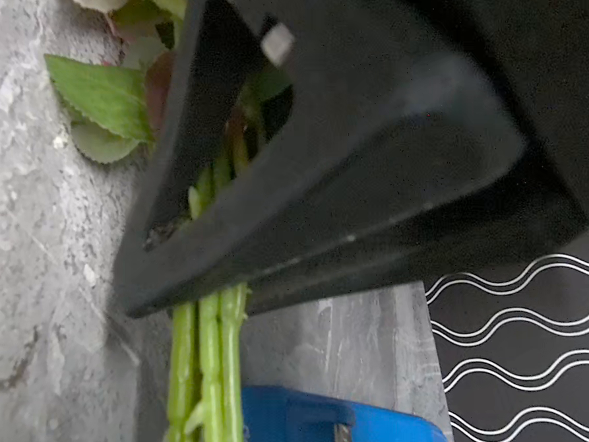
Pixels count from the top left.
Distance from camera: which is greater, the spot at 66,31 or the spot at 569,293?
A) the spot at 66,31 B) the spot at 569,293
B

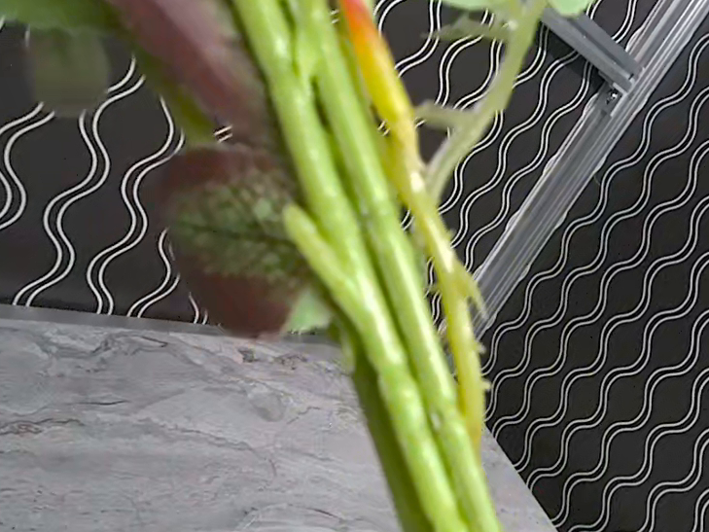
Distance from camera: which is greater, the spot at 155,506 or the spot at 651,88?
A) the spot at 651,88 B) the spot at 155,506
A

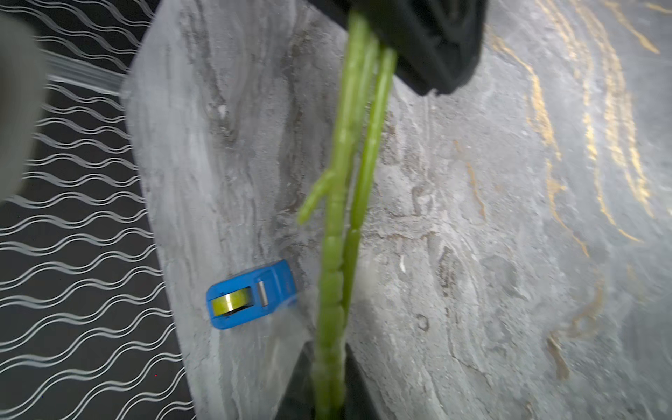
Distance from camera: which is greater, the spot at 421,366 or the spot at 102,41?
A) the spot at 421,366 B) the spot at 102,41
B

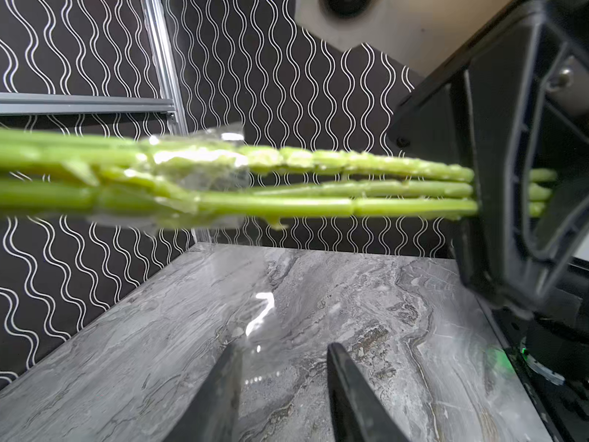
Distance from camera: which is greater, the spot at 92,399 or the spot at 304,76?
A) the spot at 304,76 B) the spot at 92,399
A

